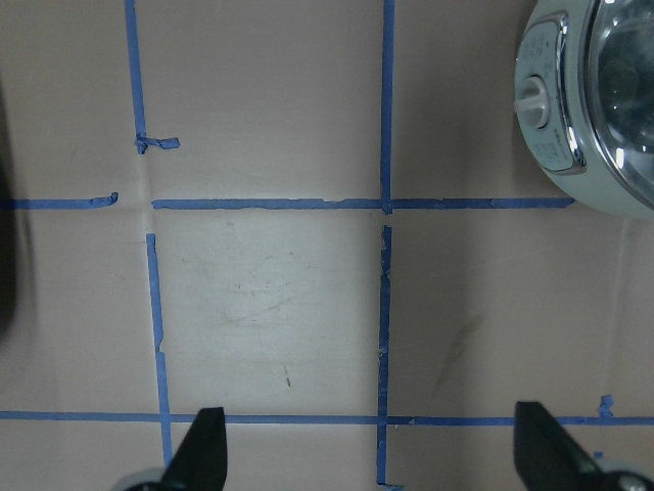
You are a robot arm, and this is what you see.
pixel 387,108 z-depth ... 45.1 centimeters
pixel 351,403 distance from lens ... 51.6 centimeters
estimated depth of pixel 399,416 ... 51.8 centimeters
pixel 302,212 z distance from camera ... 47.4 centimeters
